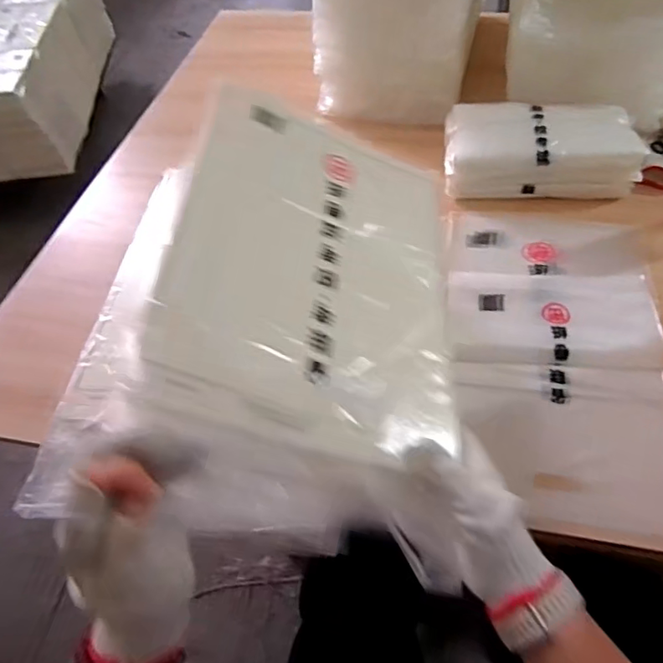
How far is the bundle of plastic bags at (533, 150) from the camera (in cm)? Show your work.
Opposite edges: (444, 150), (647, 150)
True size ~ 34.2 cm
Size in pixels = 647 - 444 = 203 px
Focal length ~ 530 px
Depth = focal length * true size / size in pixels = 530 * 34.2 / 203 = 89.3 cm
